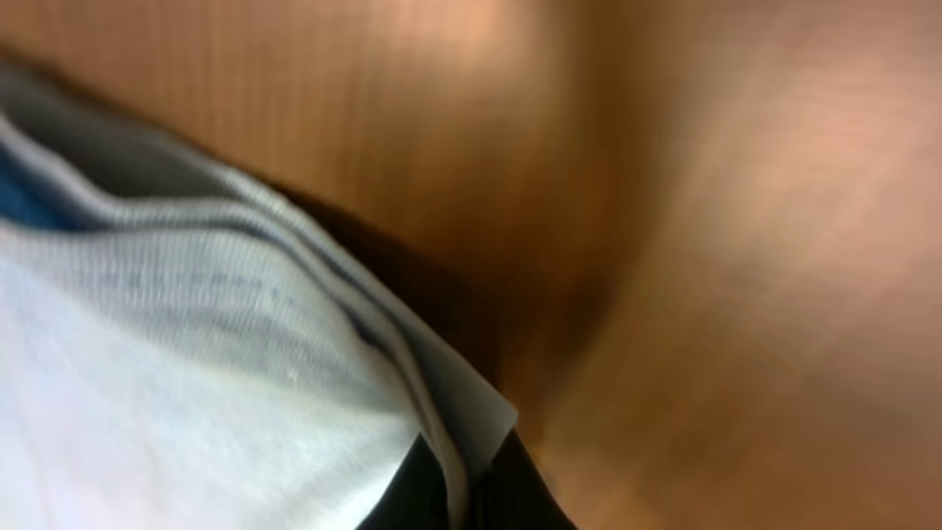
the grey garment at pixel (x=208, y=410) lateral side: left
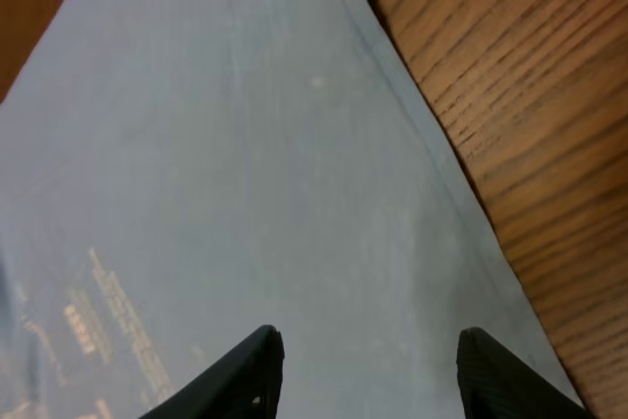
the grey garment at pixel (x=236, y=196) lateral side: left
